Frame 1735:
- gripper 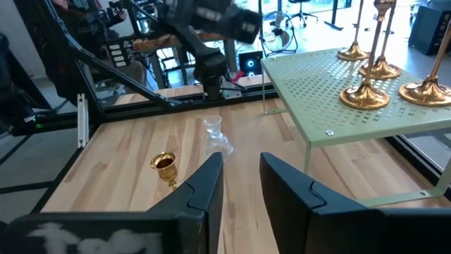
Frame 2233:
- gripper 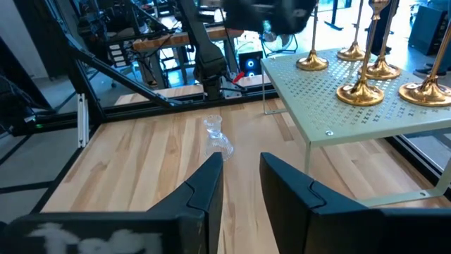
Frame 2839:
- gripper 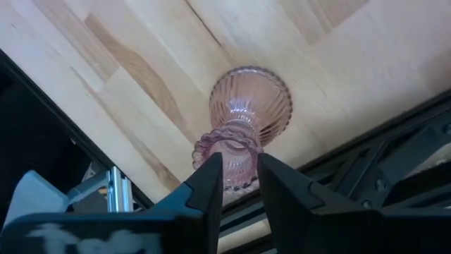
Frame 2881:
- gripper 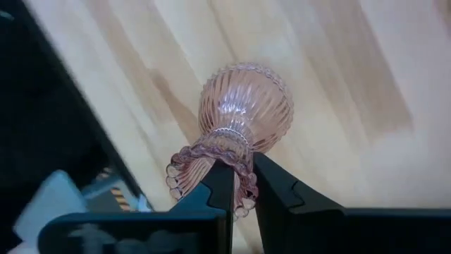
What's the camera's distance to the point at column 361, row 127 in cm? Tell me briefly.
17.0 cm from the camera.

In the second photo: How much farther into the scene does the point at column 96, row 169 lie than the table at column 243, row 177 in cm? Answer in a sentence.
Depth difference is 8.0 cm.

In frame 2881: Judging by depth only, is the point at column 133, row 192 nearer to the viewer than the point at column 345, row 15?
No.

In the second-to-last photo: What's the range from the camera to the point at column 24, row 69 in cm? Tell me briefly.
Around 22.9 cm.

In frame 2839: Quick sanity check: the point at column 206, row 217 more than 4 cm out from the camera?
Yes.

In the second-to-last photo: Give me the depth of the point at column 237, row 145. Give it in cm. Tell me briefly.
Depth: 11.7 cm.

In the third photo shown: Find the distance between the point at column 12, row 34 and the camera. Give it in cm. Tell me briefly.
Roughly 21.4 cm.

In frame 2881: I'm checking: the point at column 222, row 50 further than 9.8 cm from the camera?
Yes.

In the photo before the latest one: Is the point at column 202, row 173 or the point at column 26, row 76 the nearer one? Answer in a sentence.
The closer one is the point at column 202, row 173.

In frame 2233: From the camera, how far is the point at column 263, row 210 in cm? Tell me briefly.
38.8 cm, roughly.

